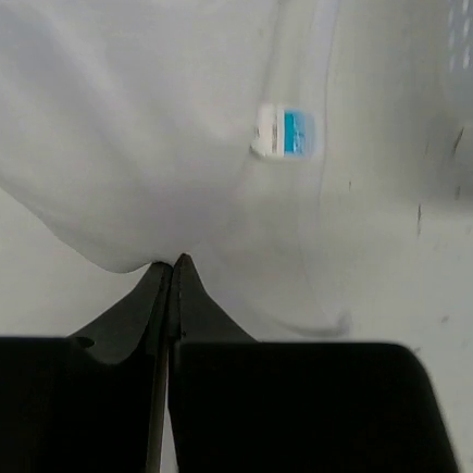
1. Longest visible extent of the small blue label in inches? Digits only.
0.8
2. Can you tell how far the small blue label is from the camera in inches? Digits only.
8.0
